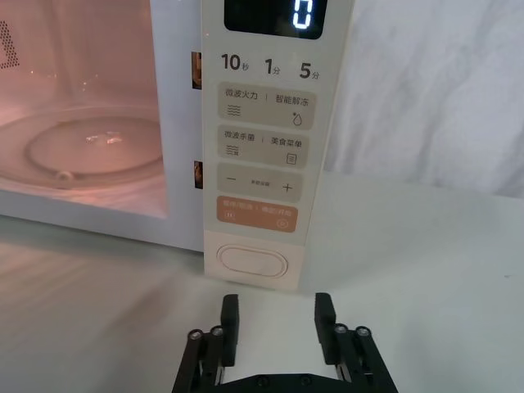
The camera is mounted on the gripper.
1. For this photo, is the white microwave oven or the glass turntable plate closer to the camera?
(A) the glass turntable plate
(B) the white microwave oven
B
